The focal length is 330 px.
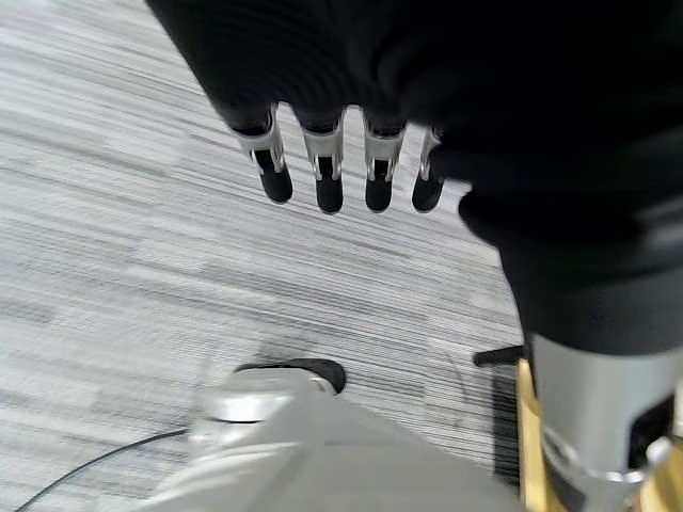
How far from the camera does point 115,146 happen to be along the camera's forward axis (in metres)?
0.592

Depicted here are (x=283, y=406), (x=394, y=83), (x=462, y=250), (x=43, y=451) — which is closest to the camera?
(x=394, y=83)

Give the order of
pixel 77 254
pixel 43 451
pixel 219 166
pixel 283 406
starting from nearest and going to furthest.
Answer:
pixel 283 406
pixel 43 451
pixel 77 254
pixel 219 166

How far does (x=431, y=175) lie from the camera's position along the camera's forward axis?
16.5cm

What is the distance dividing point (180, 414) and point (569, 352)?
547mm

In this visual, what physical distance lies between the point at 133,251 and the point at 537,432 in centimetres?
69.2

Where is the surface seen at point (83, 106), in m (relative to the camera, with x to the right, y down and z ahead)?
(-0.478, -0.305, 0.602)

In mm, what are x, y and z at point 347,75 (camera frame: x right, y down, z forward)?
(0, -45, 75)

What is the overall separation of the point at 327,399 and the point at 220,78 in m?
0.244

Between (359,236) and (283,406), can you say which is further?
(359,236)

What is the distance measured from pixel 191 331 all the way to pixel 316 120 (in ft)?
1.640

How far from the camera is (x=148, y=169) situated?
1.945 ft

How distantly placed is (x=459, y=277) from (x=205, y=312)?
1.571 feet

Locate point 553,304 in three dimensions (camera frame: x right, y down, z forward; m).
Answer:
(0.038, 0.005, 0.062)

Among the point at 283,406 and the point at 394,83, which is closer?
the point at 394,83

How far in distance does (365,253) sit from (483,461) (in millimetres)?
421

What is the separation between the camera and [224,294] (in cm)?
55.6

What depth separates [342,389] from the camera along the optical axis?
548mm

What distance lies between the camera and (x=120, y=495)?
1.460 ft

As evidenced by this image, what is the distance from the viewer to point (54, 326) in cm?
48.8

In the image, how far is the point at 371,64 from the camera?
61mm

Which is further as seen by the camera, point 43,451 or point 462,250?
point 462,250

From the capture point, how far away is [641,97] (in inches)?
1.64
